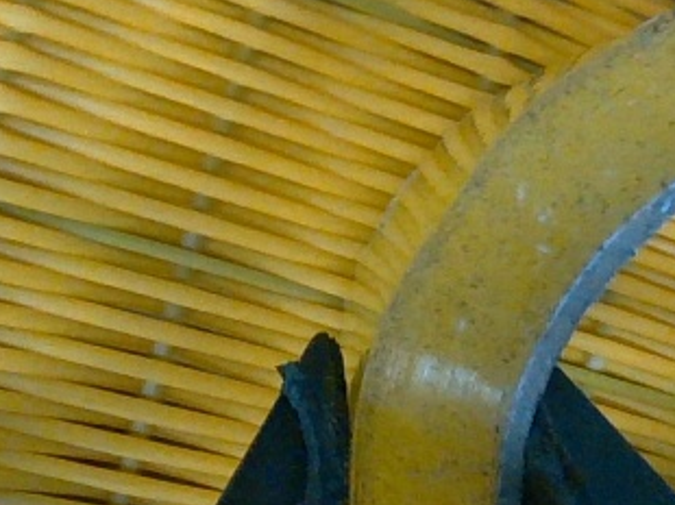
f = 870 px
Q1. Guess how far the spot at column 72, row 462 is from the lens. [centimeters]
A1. 12.8 cm

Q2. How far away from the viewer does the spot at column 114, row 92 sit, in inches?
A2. 4.8 in

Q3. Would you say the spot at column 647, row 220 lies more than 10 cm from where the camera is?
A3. no

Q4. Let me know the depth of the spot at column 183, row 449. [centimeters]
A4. 13.2 cm

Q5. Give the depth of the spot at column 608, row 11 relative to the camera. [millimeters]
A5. 139 mm

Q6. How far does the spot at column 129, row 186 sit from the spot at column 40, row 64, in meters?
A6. 0.021 m

